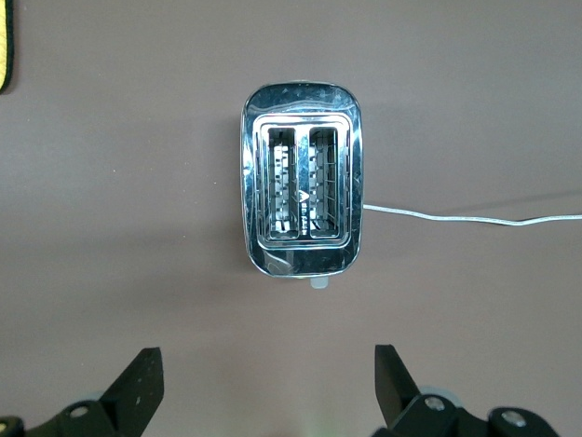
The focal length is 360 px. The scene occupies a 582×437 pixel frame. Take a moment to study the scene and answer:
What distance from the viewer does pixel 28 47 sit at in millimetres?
586

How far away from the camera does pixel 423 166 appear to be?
2.095 ft

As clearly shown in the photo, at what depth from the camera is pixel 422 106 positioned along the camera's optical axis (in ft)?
2.05

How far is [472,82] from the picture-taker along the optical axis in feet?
2.04

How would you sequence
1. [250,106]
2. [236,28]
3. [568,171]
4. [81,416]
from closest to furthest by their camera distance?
[81,416] → [250,106] → [236,28] → [568,171]

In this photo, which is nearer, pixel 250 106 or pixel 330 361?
pixel 250 106

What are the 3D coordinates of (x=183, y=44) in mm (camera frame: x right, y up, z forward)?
(-177, 289, 596)

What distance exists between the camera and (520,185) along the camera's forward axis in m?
0.65

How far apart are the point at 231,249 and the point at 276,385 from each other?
27.7 centimetres

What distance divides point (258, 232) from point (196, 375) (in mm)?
374

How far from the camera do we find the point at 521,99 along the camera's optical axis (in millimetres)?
631

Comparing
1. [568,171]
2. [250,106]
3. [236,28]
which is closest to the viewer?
[250,106]

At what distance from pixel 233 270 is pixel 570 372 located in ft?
2.27

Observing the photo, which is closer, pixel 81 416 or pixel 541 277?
pixel 81 416

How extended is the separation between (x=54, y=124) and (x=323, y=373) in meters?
0.65

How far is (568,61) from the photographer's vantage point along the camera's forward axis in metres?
0.63

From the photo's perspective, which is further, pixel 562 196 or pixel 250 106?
pixel 562 196

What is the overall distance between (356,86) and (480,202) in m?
0.31

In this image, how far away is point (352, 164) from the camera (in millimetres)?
458

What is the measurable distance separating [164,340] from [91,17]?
1.852 feet

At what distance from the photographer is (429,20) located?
60.8cm

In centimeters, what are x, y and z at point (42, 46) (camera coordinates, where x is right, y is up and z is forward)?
(-40.5, 28.1, 58.6)

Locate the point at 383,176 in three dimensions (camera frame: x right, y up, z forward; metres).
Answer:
(0.163, 0.074, 0.638)
